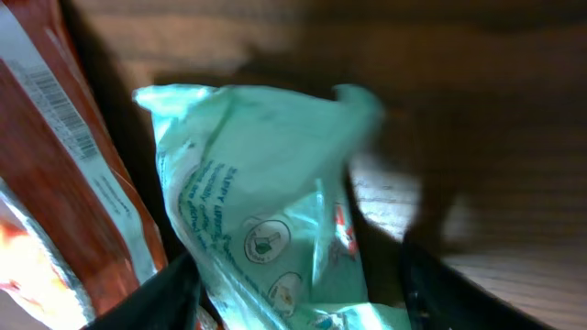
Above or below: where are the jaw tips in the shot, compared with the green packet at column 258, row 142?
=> Below.
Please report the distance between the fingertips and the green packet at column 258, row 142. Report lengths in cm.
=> 4.5 cm.
